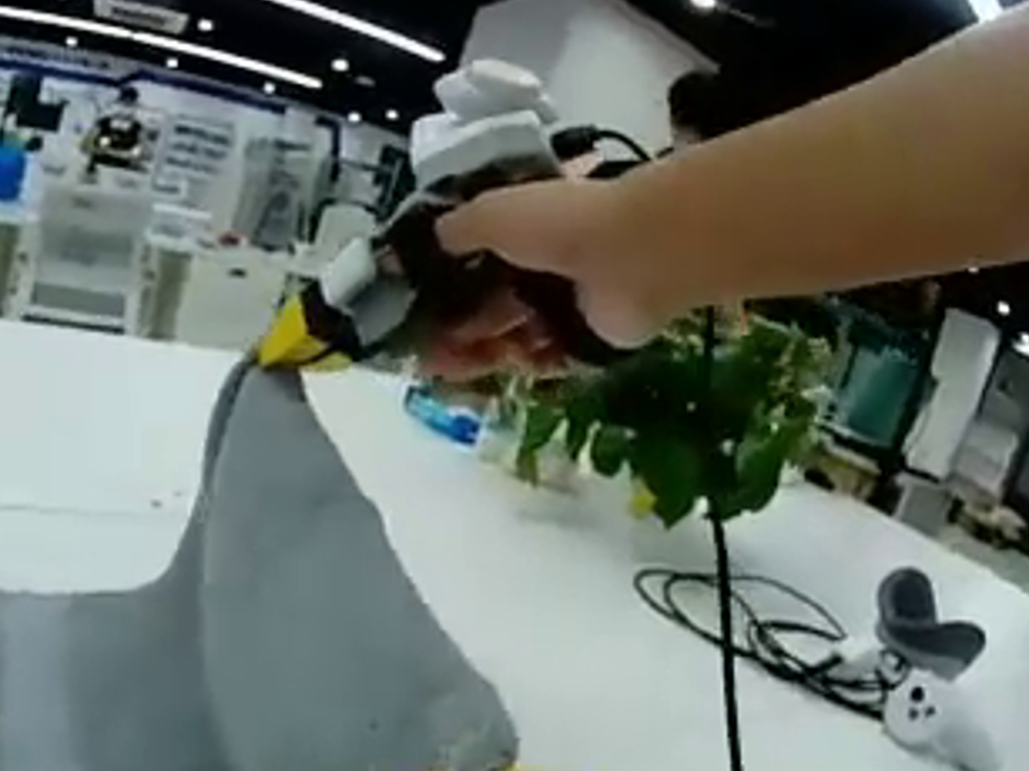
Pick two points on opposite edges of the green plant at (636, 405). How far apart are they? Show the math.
Actual size: about 33.2 cm
Endpoints: (536, 385), (809, 440)
Size in pixels = sqrt((809 - 536)^2 + (440 - 385)^2) = 278 px
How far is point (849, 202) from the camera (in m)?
0.23
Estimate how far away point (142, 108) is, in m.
5.34
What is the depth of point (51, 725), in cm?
28.5
